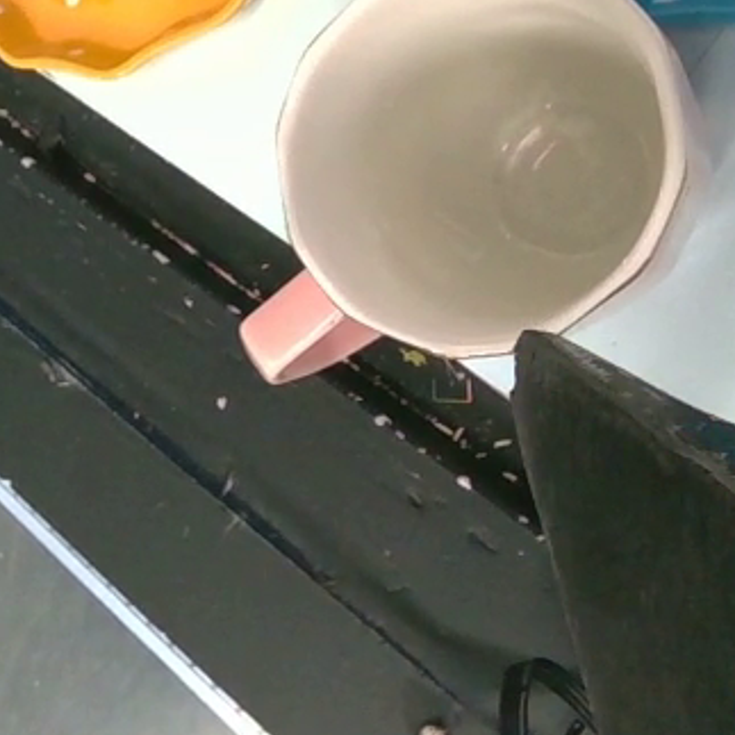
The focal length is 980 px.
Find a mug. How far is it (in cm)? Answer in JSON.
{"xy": [488, 126], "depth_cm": 27.7}
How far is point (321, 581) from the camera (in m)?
0.330
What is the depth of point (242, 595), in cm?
34.4
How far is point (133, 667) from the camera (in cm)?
37.0
